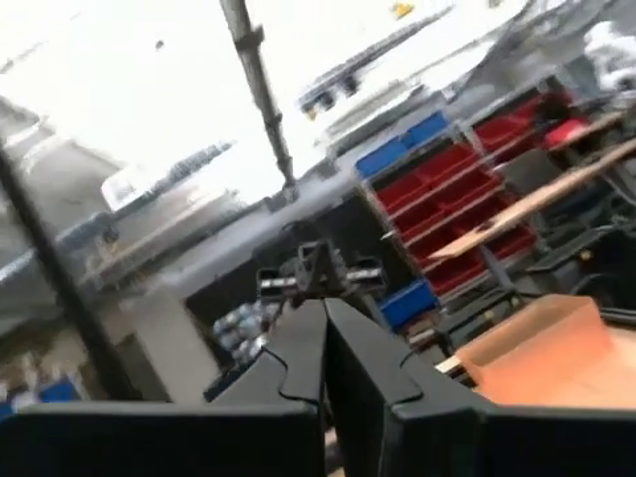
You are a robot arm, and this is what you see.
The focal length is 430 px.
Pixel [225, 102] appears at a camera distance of 369 centimeters.
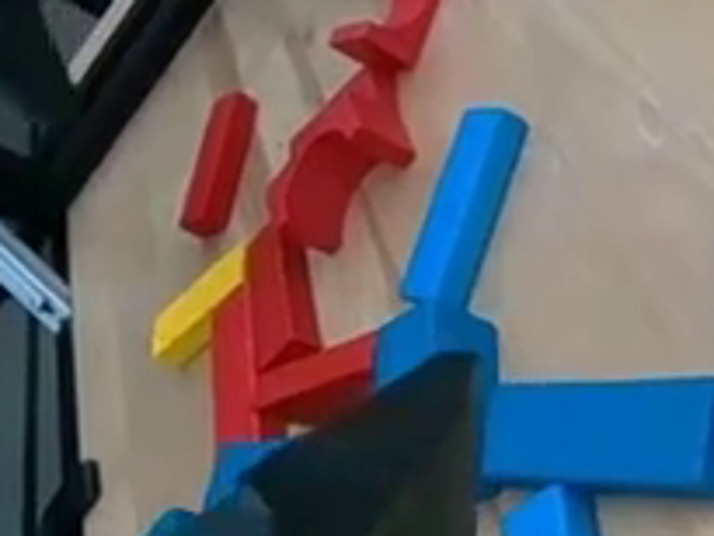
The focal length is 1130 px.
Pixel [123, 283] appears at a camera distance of 69 centimeters.
